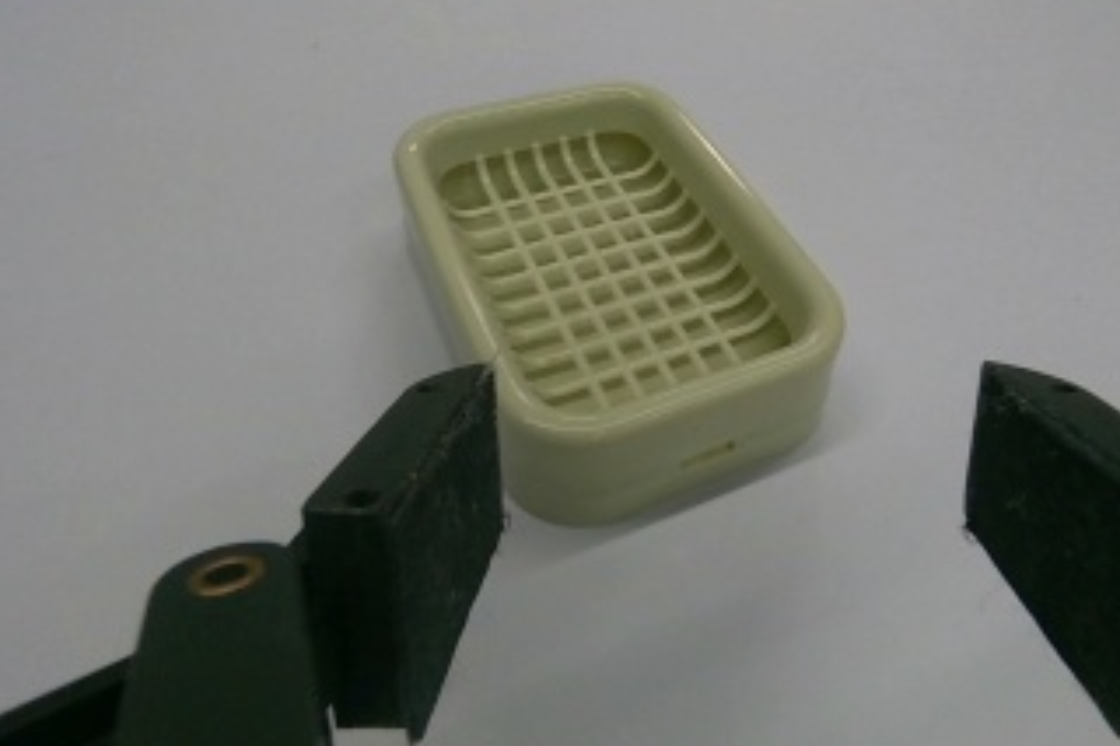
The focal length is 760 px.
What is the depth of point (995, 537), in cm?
9.6
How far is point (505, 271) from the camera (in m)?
0.206
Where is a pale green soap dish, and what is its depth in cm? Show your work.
Pixel: (642, 299)
Edges: (459, 341), (779, 228)
Span in the image = sqrt((779 - 459)**2 + (341 - 228)**2) = 339 px
Actual span ~ 8.5 cm
Distance from the camera = focal length * actual span / span in the image = 760 * 8.5 / 339 = 19.1 cm
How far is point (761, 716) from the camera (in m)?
0.152
